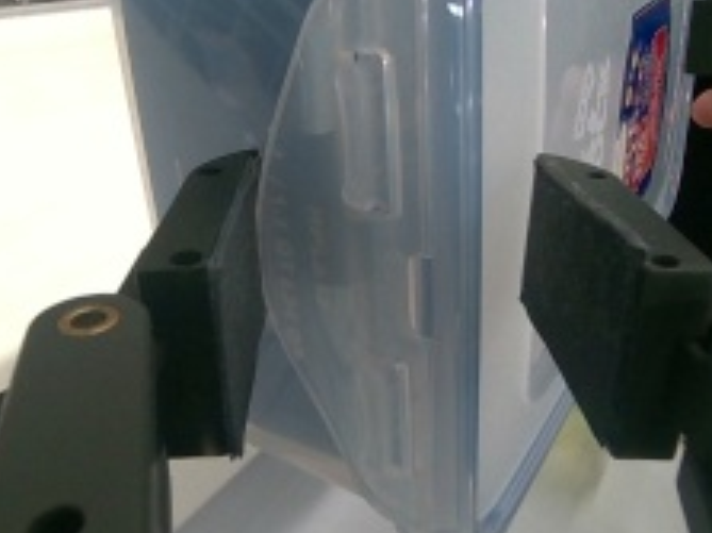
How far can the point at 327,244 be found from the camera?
0.127 m

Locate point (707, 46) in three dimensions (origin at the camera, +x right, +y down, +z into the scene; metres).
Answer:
(0.108, -0.068, 0.210)

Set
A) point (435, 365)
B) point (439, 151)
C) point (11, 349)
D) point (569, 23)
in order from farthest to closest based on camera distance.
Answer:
point (11, 349) → point (569, 23) → point (435, 365) → point (439, 151)

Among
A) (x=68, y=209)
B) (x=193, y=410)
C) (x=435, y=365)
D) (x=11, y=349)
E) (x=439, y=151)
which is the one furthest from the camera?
(x=68, y=209)

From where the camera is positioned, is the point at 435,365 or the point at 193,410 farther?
the point at 435,365

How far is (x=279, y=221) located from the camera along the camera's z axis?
0.130 meters

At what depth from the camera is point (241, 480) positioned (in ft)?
1.260

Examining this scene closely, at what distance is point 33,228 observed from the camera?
423mm

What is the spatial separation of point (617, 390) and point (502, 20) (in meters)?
0.072

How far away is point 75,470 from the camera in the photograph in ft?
0.184

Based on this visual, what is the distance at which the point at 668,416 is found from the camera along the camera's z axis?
8.6 cm

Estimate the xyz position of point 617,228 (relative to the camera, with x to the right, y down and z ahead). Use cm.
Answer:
(3.3, -0.5, 8.8)

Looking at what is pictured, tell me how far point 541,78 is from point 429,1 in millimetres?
70

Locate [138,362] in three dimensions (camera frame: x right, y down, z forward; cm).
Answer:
(-2.1, 0.9, 6.8)

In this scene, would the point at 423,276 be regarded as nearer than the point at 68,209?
Yes

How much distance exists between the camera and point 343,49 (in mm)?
106

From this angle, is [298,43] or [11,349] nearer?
[298,43]

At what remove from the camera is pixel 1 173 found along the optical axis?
1.456 ft

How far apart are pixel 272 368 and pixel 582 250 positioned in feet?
0.257

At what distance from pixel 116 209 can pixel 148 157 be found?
33.3cm

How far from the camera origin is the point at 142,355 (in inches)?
2.72
